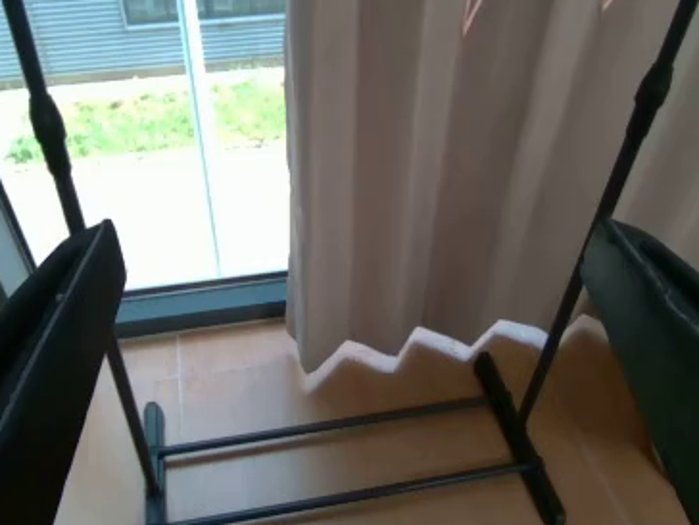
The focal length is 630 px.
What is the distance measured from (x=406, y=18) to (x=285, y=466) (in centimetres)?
88.2

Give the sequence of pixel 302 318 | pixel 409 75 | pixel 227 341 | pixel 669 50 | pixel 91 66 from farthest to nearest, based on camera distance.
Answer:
pixel 227 341 → pixel 302 318 → pixel 91 66 → pixel 409 75 → pixel 669 50

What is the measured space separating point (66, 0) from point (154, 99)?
0.227m

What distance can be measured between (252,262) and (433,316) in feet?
1.500

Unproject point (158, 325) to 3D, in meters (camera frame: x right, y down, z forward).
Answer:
(-0.464, 0.152, 1.487)

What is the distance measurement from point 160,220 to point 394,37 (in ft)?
2.346

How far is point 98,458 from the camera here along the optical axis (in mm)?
1268

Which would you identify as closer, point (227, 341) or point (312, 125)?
point (312, 125)

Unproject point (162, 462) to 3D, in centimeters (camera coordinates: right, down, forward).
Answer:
(-38.3, 40.5, 124.9)

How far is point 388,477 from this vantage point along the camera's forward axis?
128.1cm

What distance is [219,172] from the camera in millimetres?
1339

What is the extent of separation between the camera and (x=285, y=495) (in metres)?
1.238

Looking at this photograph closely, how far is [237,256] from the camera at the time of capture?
60.01 inches

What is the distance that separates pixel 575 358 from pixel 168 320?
979mm

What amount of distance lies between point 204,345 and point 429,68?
0.856m

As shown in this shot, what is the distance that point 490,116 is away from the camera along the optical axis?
3.562ft

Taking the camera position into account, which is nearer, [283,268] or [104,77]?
[104,77]

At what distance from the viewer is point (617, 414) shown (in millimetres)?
1426

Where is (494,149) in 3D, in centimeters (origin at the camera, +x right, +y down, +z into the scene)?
(25.3, -20.1, 113.1)

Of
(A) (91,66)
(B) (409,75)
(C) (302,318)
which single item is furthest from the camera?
(C) (302,318)

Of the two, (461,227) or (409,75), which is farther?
(461,227)

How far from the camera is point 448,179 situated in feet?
3.943

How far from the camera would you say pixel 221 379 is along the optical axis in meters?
1.420
